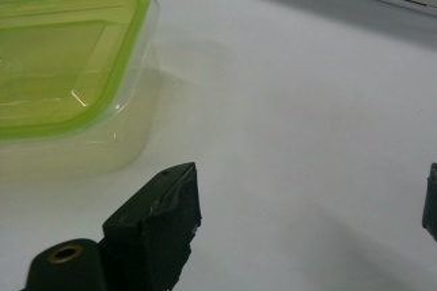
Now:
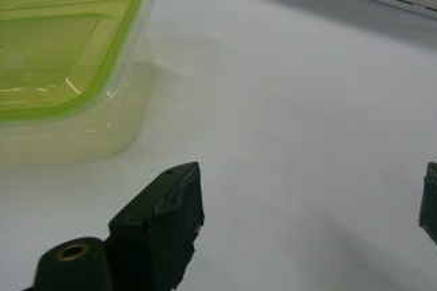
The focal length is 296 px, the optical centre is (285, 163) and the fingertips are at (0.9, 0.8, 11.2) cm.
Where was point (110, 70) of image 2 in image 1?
[118, 80]
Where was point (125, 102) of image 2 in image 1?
[131, 111]
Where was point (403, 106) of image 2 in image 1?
[415, 110]
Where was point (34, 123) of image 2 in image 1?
[39, 139]
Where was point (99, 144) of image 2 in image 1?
[106, 157]
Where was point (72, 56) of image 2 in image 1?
[76, 64]
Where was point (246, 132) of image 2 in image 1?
[255, 140]
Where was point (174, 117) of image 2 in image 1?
[182, 126]
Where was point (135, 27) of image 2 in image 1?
[142, 34]
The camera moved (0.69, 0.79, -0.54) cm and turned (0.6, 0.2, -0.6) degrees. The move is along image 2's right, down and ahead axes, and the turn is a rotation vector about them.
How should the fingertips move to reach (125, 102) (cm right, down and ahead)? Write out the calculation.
Match in image 1: (131, 111)
Lens distortion: small, but there's too little parallax to triangulate reliably
Depth: about 19.0 cm
Right of the camera = (x - centre x) * depth / focal length = (125 - 285) * 19.0 / 296 = -10.3 cm
Down from the camera = (y - centre y) * depth / focal length = (102 - 163) * 19.0 / 296 = -3.9 cm
From the fingertips = (right, down, depth) - fingertips = (-10.3, -3.9, 19.0) - (0.9, 0.8, 11.2) = (-11.2, -4.7, 7.8) cm
Between the fingers? no
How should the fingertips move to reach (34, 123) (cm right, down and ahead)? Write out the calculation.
Match in image 1: (39, 139)
Lens distortion: small, but there's too little parallax to triangulate reliably
Depth: about 14.3 cm
Right of the camera: about -12.3 cm
Down from the camera: about -2.0 cm
From the fingertips = (right, down, depth) - fingertips = (-12.3, -2.0, 14.3) - (0.9, 0.8, 11.2) = (-13.2, -2.8, 3.1) cm
Between the fingers? no
